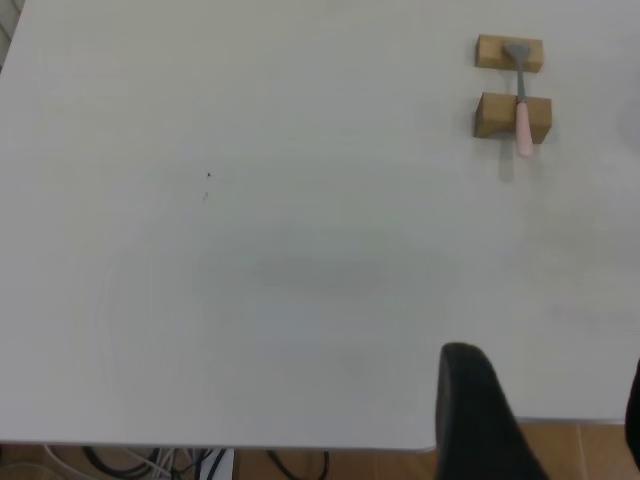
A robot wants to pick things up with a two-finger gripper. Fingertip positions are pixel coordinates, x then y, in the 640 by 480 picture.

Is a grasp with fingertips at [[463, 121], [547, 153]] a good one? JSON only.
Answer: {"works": true}

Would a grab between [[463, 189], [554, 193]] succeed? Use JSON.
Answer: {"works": false, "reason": "misses"}

